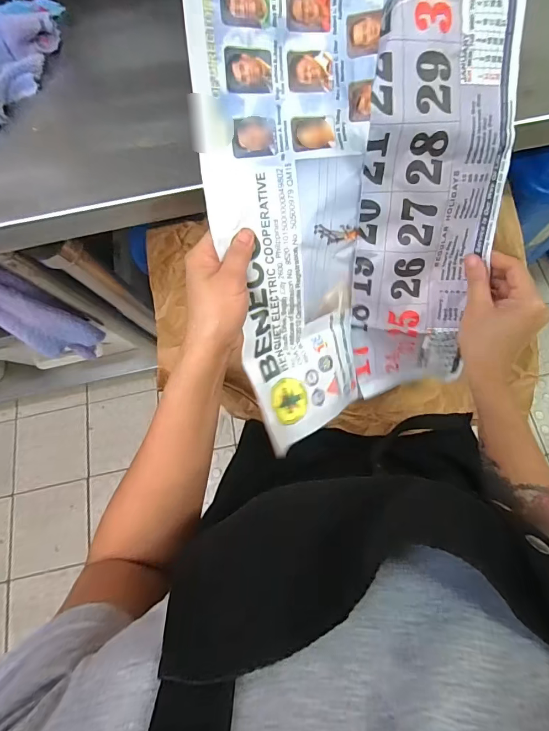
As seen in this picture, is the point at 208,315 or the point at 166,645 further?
the point at 208,315

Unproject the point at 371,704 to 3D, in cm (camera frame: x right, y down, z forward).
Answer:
(4.1, 13.5, 17.4)

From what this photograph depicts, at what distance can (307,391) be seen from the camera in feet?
1.350

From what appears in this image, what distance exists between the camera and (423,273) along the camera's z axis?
1.236 feet

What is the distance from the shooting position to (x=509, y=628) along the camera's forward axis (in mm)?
196

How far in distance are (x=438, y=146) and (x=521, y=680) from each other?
343 millimetres

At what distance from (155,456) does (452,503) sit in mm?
234

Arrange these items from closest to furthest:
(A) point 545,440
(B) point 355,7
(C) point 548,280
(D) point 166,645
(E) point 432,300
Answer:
(D) point 166,645, (B) point 355,7, (E) point 432,300, (A) point 545,440, (C) point 548,280

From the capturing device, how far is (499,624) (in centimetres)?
19.8

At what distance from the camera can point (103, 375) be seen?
122.8cm

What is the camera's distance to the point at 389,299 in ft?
1.273

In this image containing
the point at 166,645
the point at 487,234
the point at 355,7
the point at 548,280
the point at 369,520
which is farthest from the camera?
the point at 548,280

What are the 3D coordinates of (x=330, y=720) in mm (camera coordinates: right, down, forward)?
(23, 135, 169)

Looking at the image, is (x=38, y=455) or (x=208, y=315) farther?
(x=38, y=455)

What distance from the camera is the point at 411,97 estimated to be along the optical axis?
271 millimetres

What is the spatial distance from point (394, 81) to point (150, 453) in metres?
0.358

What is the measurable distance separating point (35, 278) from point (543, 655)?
0.619 m

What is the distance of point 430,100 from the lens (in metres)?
0.275

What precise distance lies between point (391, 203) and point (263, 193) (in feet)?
0.384

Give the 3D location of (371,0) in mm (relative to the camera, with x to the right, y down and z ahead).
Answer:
(79, -300, 276)

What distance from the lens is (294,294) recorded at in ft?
1.209

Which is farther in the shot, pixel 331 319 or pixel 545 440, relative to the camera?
pixel 545 440

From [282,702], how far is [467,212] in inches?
14.56
